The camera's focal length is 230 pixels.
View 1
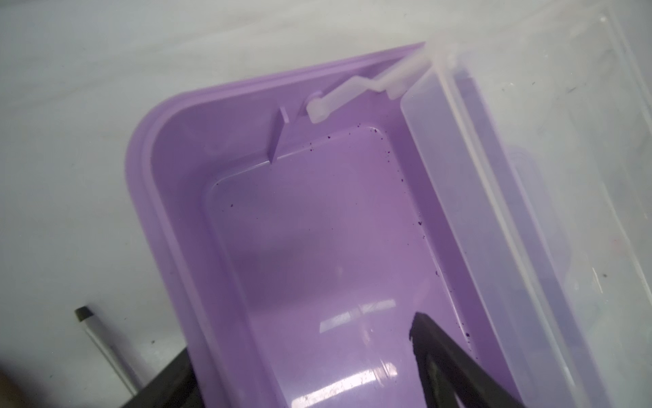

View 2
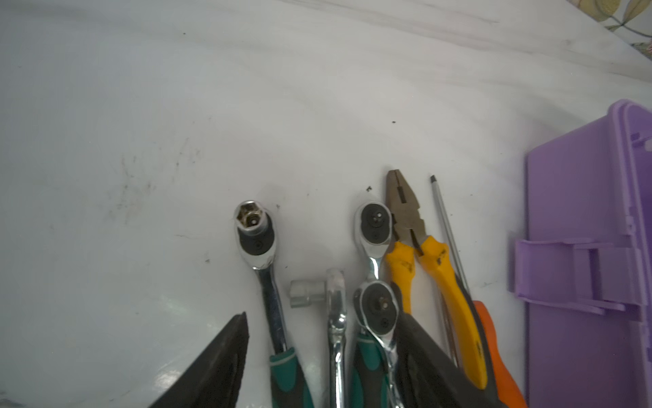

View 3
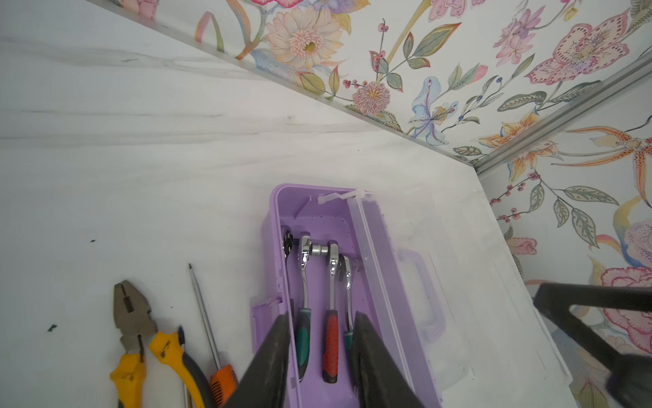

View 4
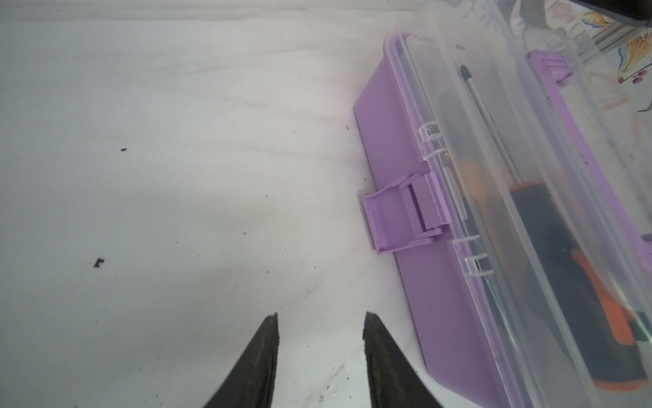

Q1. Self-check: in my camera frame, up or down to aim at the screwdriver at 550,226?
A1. up

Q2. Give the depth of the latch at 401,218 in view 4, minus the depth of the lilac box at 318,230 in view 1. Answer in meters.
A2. 0.028 metres

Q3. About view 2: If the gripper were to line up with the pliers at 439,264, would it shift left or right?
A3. right

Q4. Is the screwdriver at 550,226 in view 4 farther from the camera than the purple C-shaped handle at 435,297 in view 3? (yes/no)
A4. no

